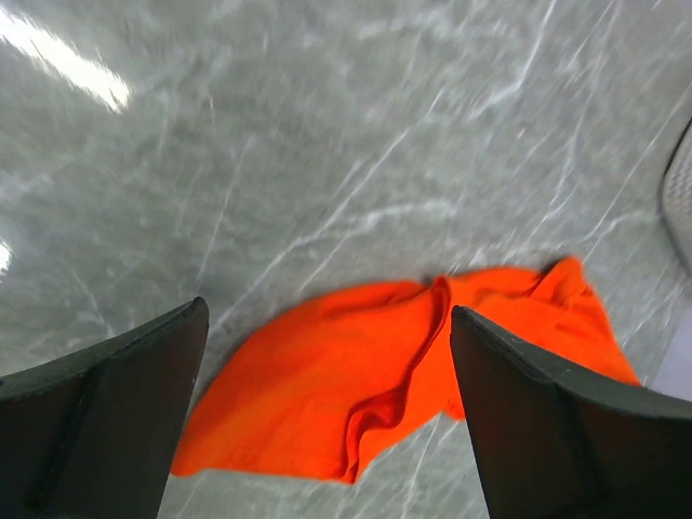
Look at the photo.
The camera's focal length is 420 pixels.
Operator: Depth of point <360, 253> from the viewer in millimetres? Roughly is fine.
Robot: 331
Operator: Is it more than 300 mm from the camera to point <557, 150>?
Robot: Yes.
Operator: Point <76, 301> or point <358, 287>: which one is nearer the camera?
Robot: point <76, 301>
